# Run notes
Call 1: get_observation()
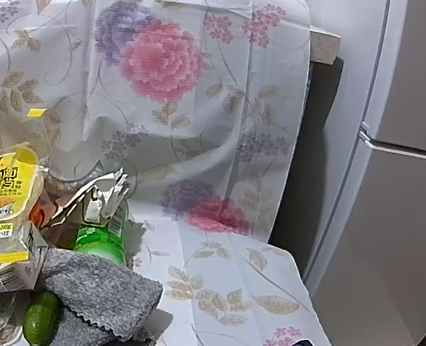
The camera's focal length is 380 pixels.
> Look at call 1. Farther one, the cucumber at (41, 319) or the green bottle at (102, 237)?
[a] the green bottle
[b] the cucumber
a
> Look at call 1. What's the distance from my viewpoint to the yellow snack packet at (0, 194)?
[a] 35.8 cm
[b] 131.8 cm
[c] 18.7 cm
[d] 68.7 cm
a
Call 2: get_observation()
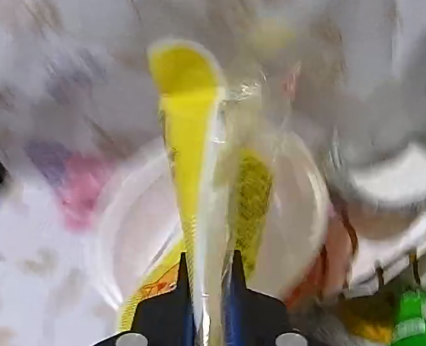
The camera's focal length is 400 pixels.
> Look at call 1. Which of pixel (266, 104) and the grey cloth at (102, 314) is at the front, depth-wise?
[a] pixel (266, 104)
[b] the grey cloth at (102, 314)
b
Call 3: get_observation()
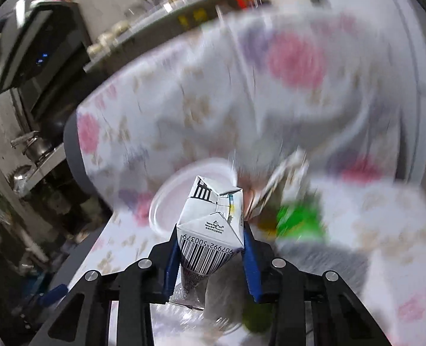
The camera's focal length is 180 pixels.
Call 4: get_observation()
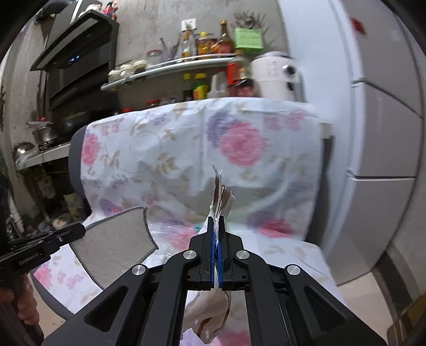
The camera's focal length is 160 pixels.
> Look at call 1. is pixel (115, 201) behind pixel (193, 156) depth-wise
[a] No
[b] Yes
a
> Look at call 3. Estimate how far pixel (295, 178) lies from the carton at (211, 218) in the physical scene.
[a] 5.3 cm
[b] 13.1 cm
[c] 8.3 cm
b
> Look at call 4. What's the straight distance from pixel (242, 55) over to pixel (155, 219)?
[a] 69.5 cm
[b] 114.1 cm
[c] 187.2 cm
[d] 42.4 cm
a
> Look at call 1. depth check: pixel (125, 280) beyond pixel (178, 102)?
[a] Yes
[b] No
b
